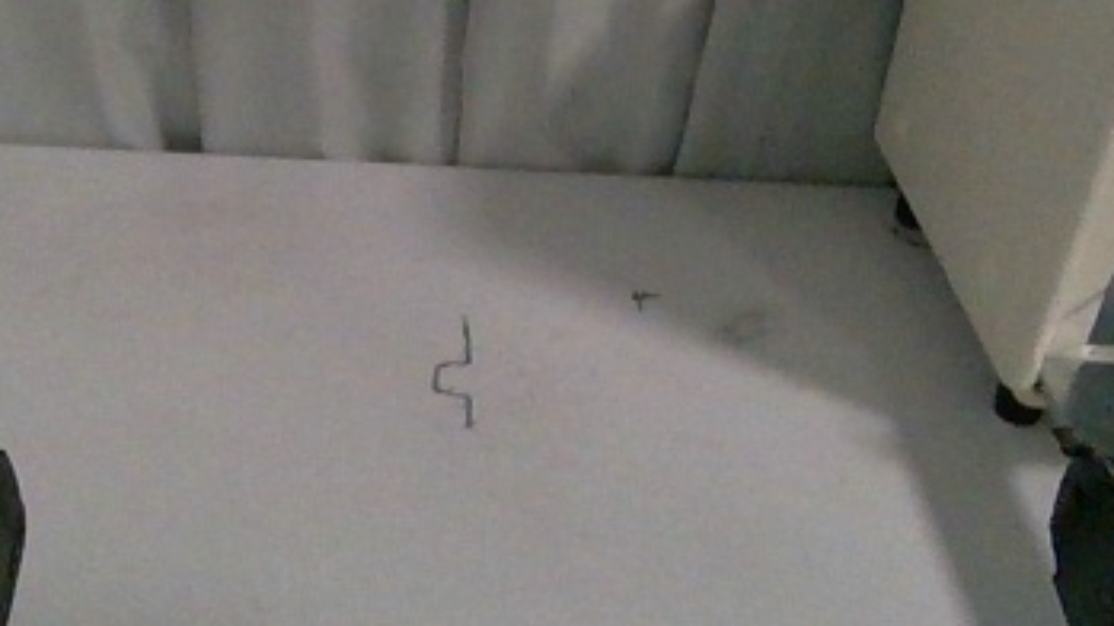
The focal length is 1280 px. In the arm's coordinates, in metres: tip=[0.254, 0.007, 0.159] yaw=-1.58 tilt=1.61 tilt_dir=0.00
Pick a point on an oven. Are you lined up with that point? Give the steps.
Oven: at (1064, 106)
Spot straight below the gripper: below the picture
Error right in the picture ≈ 0.228 m
Error up in the picture ≈ 0.325 m
Picture right, in the arm's axes = (cos(yaw), sin(yaw)) = (cos(-1.58), sin(-1.58)) = (-0.009, -1.000)
Picture up, in the arm's axes = (-sin(yaw), cos(yaw)) = (1.000, -0.009)
Move = error right × picture right + error up × picture up = 0.228 × (-0.009, -1.000) + 0.325 × (1.000, -0.009) = (0.323, -0.231) m
Goal = tip + move = (0.254, 0.007) + (0.323, -0.231) = (0.577, -0.224) m
Length of the move = √(0.323² + (-0.231)²) = 0.397 m
Lined up (within 0.02 m)? 0.397 ≥ 0.02, so no
